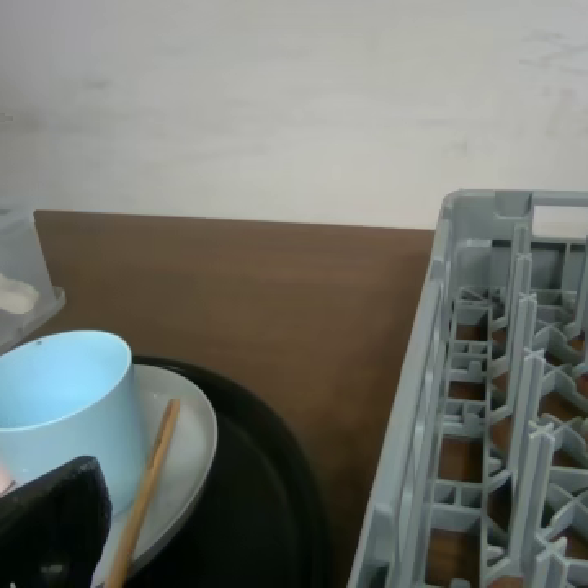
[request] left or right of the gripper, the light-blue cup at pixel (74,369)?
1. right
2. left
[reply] 2.
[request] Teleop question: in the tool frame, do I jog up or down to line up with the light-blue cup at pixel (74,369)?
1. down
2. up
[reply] 1.
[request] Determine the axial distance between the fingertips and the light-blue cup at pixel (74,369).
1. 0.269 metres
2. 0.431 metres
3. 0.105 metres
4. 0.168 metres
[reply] 4.
